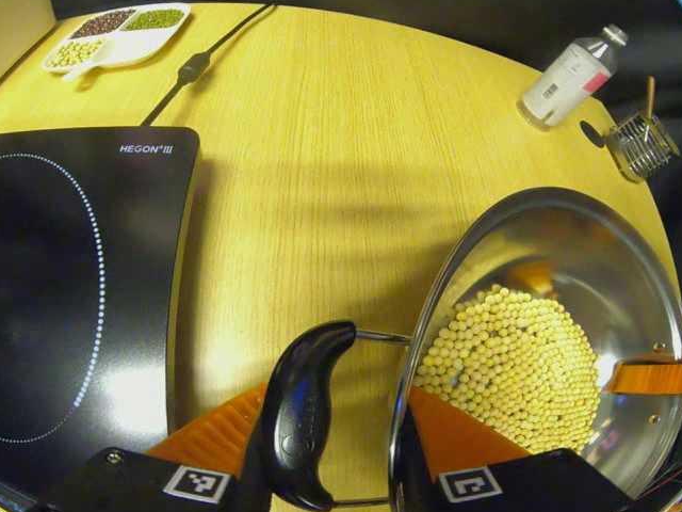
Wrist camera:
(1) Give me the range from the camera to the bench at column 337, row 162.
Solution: The camera sees the bench at column 337, row 162 at a depth of 27.2 cm.
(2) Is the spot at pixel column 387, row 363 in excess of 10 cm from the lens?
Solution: yes
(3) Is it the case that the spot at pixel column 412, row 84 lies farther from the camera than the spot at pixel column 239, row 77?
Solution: yes
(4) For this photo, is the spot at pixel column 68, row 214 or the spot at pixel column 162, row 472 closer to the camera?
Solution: Between the spot at pixel column 68, row 214 and the spot at pixel column 162, row 472, the one more in the foreground is the spot at pixel column 162, row 472.
